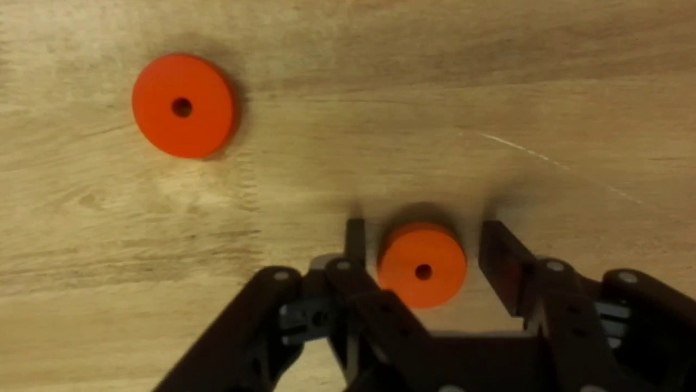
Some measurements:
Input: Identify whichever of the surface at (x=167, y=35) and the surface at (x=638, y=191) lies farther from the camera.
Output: surface at (x=638, y=191)
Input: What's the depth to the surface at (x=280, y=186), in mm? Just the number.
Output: 163
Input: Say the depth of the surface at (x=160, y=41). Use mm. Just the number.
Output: 147
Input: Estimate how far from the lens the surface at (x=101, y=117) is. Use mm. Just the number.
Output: 153
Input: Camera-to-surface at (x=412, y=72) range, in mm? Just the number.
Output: 153
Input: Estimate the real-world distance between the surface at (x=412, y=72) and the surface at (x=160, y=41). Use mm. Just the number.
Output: 95
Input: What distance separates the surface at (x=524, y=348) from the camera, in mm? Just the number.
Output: 92
